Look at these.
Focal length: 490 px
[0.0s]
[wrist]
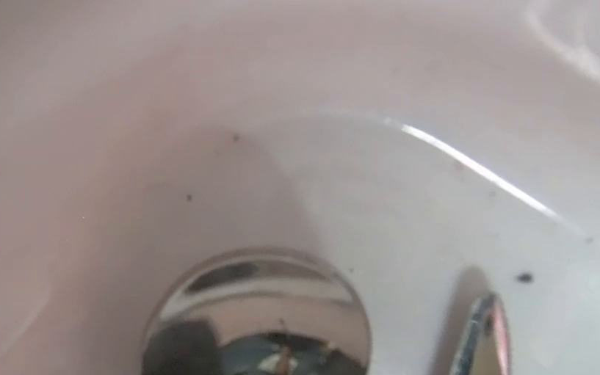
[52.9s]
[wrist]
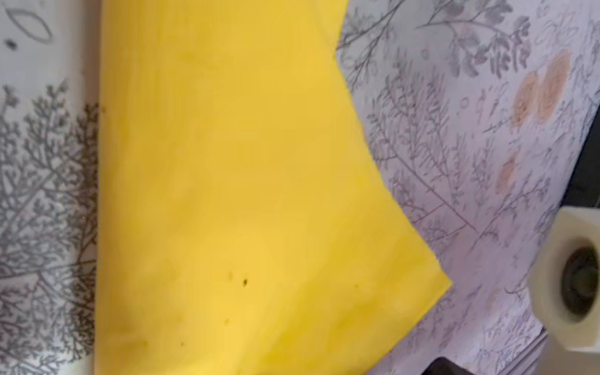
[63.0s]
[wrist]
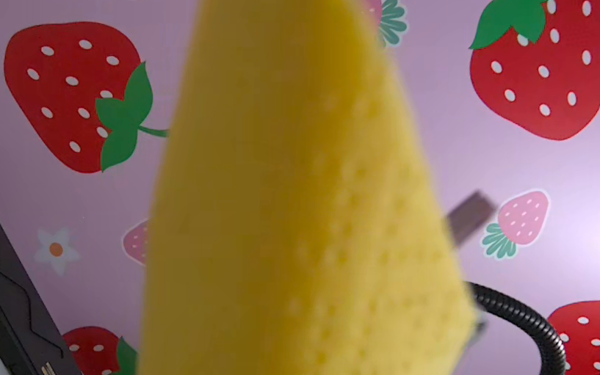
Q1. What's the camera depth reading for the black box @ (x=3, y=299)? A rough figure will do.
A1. Roughly 19 in from the viewpoint.

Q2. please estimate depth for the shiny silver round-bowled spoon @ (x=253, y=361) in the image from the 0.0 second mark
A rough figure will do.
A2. 3 in.

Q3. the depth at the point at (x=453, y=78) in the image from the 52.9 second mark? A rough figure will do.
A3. Somewhere near 9 in.

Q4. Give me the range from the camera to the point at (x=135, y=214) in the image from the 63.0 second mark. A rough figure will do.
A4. Its depth is about 25 in.

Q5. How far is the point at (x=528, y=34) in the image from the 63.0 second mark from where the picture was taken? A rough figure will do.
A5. I'd say 26 in.

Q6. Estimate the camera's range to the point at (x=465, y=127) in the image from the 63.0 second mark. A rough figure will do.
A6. Depth: 26 in.

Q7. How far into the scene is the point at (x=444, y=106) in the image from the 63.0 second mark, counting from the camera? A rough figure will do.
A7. Roughly 26 in from the viewpoint.

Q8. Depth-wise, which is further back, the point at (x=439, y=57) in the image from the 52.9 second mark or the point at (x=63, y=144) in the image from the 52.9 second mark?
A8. The point at (x=439, y=57) in the image from the 52.9 second mark, I'd say.

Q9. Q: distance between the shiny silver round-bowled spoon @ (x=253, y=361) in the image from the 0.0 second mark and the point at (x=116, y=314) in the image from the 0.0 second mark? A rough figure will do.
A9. I get 1 in.

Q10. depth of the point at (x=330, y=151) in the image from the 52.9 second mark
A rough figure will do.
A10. Its depth is about 5 in.

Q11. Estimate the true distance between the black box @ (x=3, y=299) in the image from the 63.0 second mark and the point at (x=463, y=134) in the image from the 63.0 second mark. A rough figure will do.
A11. They're about 22 in apart.

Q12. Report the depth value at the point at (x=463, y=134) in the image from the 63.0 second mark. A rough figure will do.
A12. The point at (x=463, y=134) in the image from the 63.0 second mark sits about 26 in away.

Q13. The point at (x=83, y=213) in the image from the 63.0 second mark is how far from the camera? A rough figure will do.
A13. The depth is 25 in.

